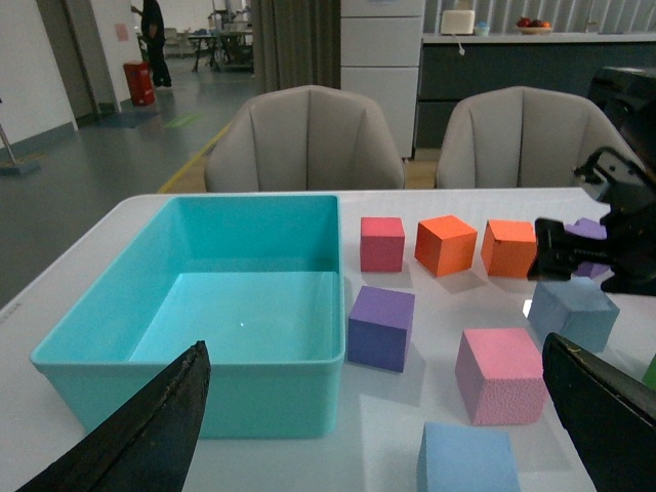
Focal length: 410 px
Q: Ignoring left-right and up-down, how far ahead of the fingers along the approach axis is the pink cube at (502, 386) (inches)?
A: 6.2 in
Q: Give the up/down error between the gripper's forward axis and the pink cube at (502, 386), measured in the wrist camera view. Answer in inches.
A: down: 7.6 in
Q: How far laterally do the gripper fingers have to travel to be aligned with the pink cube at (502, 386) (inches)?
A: right: 5.3 in
